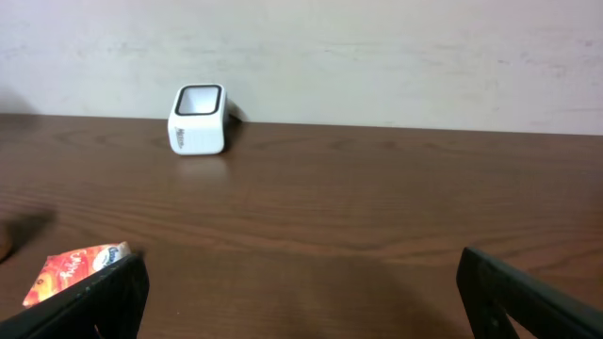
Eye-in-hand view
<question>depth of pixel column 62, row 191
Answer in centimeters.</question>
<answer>42.3 centimeters.</answer>
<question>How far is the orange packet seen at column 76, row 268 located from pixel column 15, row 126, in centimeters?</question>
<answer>55.7 centimeters.</answer>
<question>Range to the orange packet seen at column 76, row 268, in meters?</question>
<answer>0.269 meters.</answer>
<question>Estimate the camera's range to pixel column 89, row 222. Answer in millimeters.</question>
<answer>366 millimeters.</answer>
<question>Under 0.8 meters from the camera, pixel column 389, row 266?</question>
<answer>Yes.</answer>
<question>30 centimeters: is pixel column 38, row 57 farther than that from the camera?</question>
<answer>Yes.</answer>
